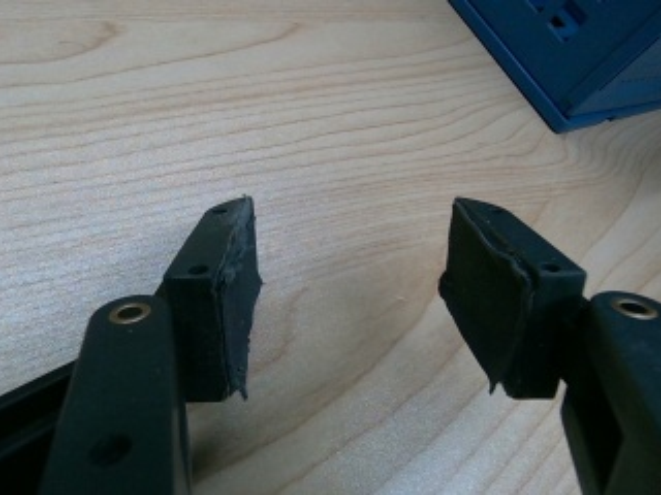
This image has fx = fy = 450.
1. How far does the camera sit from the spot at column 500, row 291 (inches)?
3.2 in.
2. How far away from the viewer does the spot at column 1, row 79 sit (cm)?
10.9 cm.
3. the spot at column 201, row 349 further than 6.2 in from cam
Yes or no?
No.
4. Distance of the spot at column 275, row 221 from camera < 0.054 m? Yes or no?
No.
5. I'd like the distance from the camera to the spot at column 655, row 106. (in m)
0.246 m.
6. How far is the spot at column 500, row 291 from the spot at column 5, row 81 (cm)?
12.5 cm.
